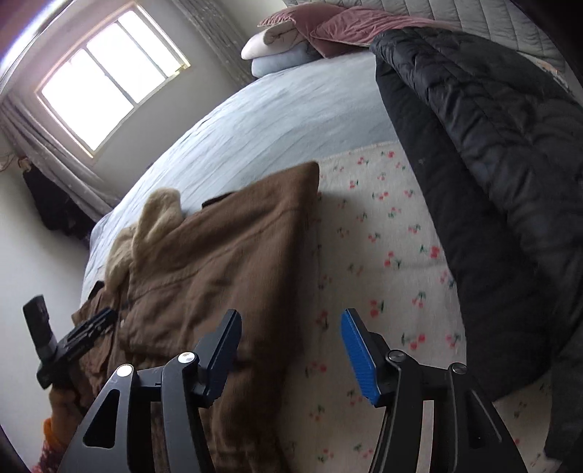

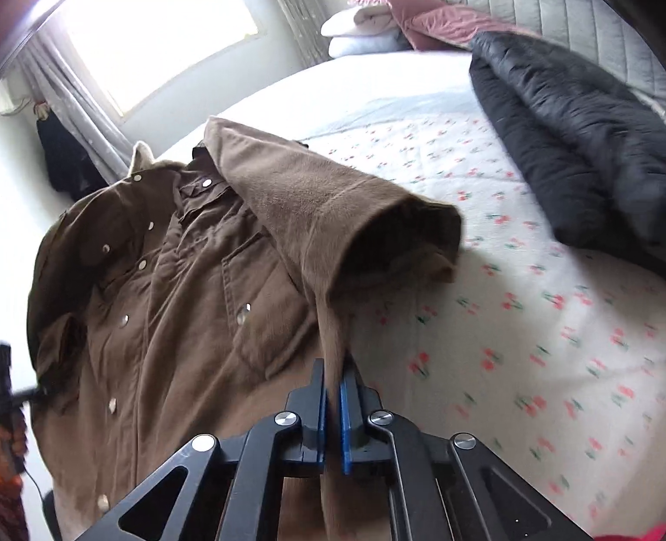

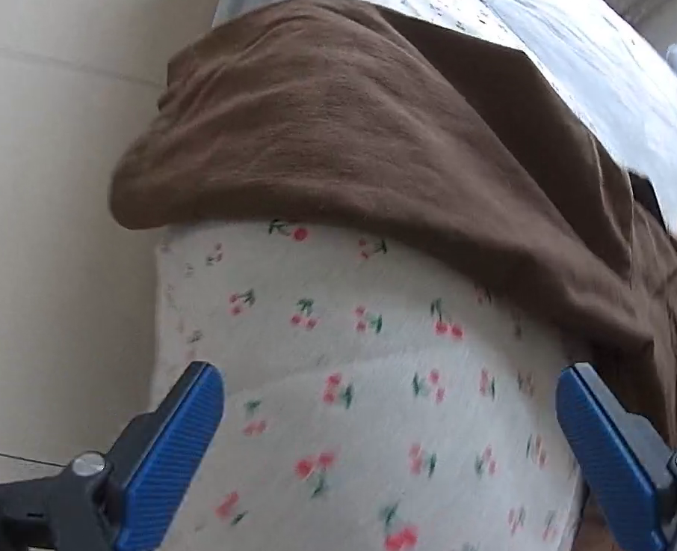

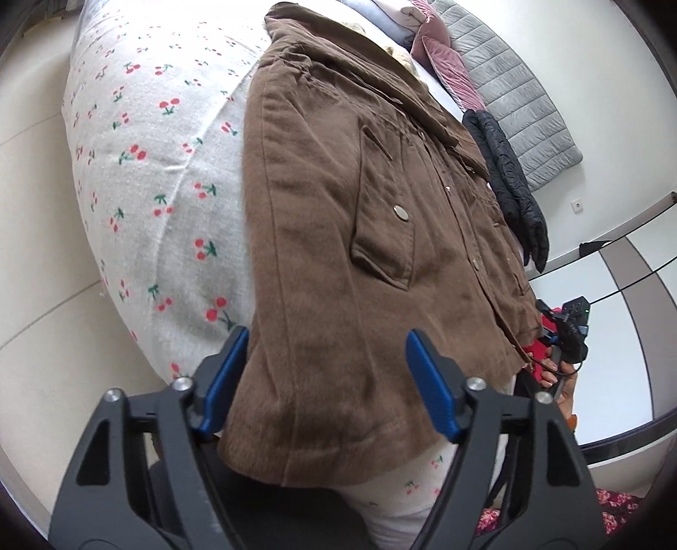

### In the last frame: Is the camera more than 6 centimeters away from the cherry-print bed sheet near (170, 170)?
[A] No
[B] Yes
[B] Yes

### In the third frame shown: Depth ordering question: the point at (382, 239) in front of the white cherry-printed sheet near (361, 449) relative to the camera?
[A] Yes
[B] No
[B] No

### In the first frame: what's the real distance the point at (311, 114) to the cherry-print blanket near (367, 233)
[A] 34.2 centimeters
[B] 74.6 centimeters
[A] 34.2 centimeters

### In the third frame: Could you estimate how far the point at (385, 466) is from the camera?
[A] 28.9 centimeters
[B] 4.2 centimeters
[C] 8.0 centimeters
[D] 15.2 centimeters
[D] 15.2 centimeters

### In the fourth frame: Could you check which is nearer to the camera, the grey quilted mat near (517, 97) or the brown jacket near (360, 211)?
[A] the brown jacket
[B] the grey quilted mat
[A] the brown jacket

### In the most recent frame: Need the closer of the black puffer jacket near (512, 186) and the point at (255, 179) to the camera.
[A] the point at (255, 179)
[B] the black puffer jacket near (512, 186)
[A] the point at (255, 179)

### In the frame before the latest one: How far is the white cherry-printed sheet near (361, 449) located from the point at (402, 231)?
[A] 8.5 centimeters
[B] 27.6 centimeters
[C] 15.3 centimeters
[A] 8.5 centimeters

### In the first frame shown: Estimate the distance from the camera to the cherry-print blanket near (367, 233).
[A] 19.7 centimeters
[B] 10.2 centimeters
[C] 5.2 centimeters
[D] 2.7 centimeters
[A] 19.7 centimeters

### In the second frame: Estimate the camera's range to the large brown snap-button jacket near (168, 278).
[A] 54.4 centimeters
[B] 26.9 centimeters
[B] 26.9 centimeters

